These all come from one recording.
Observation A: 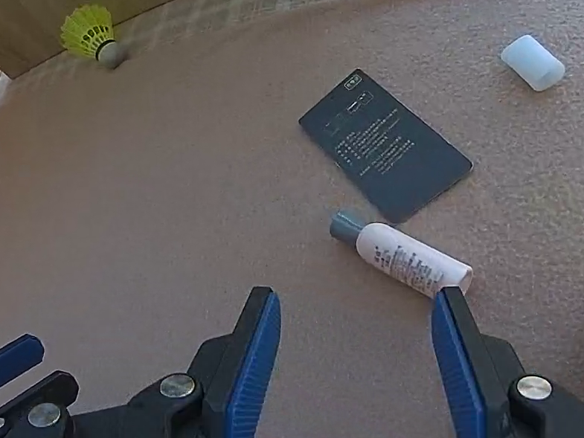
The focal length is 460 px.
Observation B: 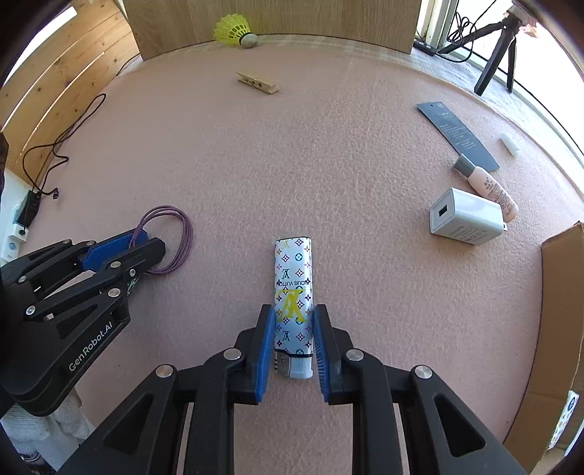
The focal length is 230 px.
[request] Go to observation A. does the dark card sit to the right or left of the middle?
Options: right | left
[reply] right
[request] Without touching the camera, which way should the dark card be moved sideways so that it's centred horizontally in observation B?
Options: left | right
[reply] left
